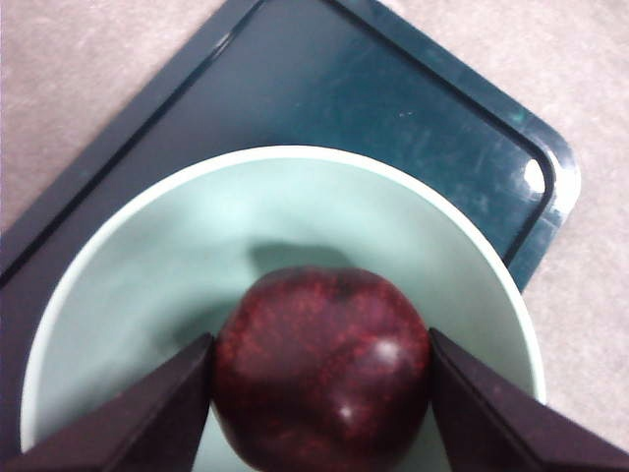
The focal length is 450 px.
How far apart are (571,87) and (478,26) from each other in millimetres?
50

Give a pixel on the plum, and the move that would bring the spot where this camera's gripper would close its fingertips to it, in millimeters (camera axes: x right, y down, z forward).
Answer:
(324, 370), offset (0, -1, -27)

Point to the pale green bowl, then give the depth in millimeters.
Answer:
(294, 158), 117 millimeters

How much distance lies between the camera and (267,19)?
0.619 feet

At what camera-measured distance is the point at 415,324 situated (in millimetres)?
109

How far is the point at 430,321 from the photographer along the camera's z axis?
14.2 centimetres

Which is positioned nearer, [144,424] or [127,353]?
[144,424]

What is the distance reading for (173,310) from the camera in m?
0.147

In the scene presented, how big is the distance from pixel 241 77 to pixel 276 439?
5.52 inches

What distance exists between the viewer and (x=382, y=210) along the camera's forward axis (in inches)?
5.21

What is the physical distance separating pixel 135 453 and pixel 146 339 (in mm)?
64

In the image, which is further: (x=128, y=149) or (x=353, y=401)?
(x=128, y=149)

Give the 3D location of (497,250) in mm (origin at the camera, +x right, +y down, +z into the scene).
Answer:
(70, 5, 178)

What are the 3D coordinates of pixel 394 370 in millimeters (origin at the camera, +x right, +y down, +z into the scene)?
(16, 30, 99)

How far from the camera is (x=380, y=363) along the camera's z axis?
9.8cm

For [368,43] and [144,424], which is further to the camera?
[368,43]

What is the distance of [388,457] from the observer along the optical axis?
9.9cm

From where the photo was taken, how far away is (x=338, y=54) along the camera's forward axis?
0.189m

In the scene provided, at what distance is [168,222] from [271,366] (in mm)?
53

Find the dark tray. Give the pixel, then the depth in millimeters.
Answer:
(393,88), 188 millimeters
